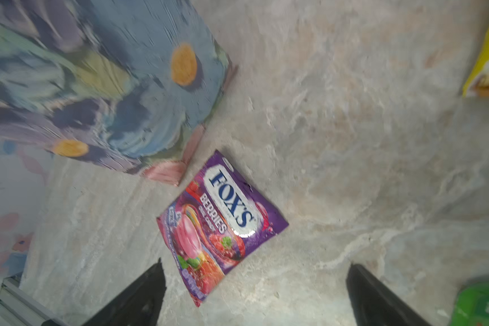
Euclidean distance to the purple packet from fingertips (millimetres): 146
